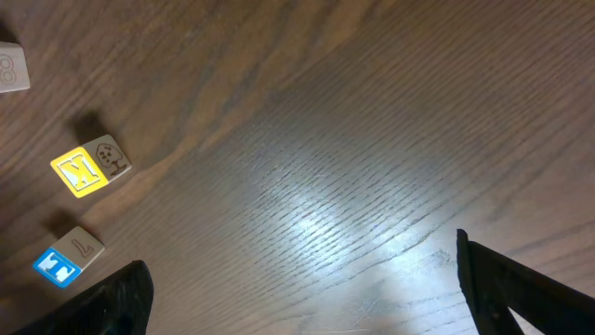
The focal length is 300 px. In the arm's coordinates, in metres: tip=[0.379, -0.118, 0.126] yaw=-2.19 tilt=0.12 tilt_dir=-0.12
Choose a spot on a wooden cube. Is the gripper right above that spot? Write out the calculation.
Wooden cube: pixel (72, 252)
Spot straight below the gripper: (305, 154)
Gap right in the image ≈ -0.185 m
Gap up in the image ≈ -0.080 m
Image right, in the arm's axes = (cos(yaw), sin(yaw)) = (cos(-2.19), sin(-2.19)) = (-0.580, -0.814)
Image up, in the arm's axes = (-sin(yaw), cos(yaw)) = (0.814, -0.580)
Move = gap right × image right + gap up × image up = -0.185 × (-0.580, -0.814) + (-0.080) × (0.814, -0.580) = (0.042, 0.197) m
New position = tip + move = (0.379, -0.118) + (0.042, 0.197) = (0.421, 0.079) m
Distance to move = √(0.042² + 0.197²) = 0.201 m
Lined up (within 0.02 m)? 0.201 ≥ 0.02, so no
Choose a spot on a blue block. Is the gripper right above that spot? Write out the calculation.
Blue block: pixel (52, 265)
Spot straight below the gripper: (305, 154)
Gap right in the image ≈ -0.198 m
Gap up in the image ≈ -0.088 m
Image right, in the arm's axes = (cos(yaw), sin(yaw)) = (cos(-2.19), sin(-2.19)) = (-0.580, -0.814)
Image up, in the arm's axes = (-sin(yaw), cos(yaw)) = (0.814, -0.580)
Move = gap right × image right + gap up × image up = -0.198 × (-0.580, -0.814) + (-0.088) × (0.814, -0.580) = (0.043, 0.212) m
New position = tip + move = (0.379, -0.118) + (0.043, 0.212) = (0.422, 0.094) m
Distance to move = √(0.043² + 0.212²) = 0.216 m
Lined up (within 0.02 m)? 0.216 ≥ 0.02, so no
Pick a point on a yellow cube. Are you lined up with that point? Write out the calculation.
Yellow cube: pixel (75, 167)
Spot straight below the gripper: (305, 154)
Gap right in the image ≈ -0.155 m
Gap up in the image ≈ -0.003 m
Image right, in the arm's axes = (cos(yaw), sin(yaw)) = (cos(-2.19), sin(-2.19)) = (-0.580, -0.814)
Image up, in the arm's axes = (-sin(yaw), cos(yaw)) = (0.814, -0.580)
Move = gap right × image right + gap up × image up = -0.155 × (-0.580, -0.814) + (-0.003) × (0.814, -0.580) = (0.087, 0.128) m
New position = tip + move = (0.379, -0.118) + (0.087, 0.128) = (0.466, 0.010) m
Distance to move = √(0.087² + 0.128²) = 0.155 m
Lined up (within 0.02 m)? 0.155 ≥ 0.02, so no
